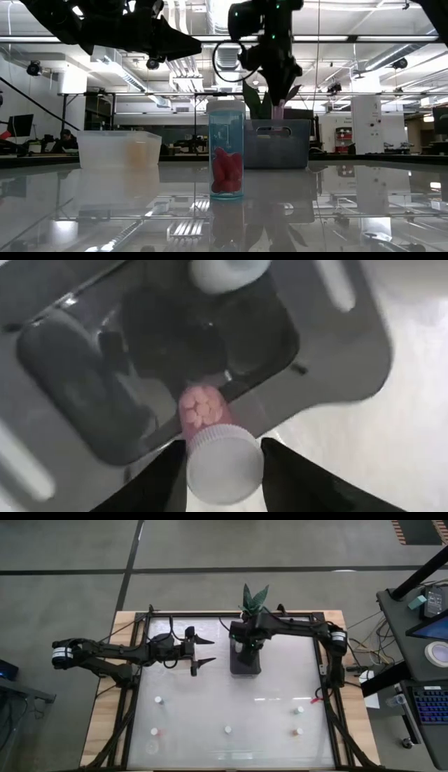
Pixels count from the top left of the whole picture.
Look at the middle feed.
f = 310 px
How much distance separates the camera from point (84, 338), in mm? About 201 millimeters.
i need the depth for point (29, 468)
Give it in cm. About 21.3 centimeters.
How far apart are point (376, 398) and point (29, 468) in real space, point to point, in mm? About 266 millimeters.
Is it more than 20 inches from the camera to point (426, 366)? No.
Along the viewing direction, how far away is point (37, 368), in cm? About 20.0 centimeters.
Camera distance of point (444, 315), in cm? About 24.7 centimeters.
